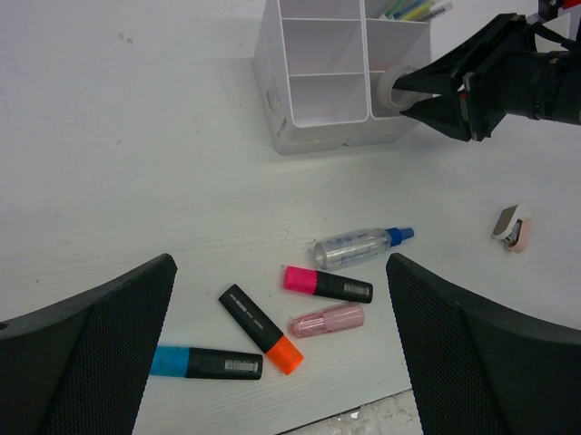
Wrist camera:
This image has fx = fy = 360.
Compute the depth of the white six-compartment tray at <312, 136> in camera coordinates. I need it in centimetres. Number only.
40.0

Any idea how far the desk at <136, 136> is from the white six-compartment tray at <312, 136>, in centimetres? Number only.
19.5

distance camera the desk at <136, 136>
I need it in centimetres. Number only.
38.7

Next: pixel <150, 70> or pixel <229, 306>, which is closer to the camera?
pixel <229, 306>

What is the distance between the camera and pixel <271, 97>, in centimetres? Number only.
40.9

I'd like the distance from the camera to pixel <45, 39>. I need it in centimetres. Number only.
38.7

